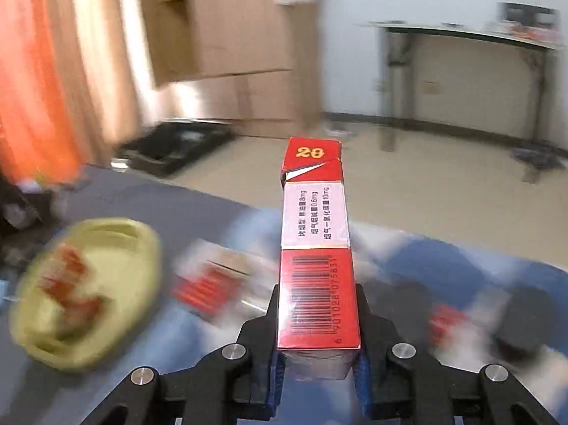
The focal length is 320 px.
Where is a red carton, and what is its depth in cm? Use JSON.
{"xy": [319, 320], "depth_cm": 8.8}
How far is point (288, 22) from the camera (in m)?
1.548
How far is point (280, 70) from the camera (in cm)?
172.7
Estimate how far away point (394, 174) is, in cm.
151.6
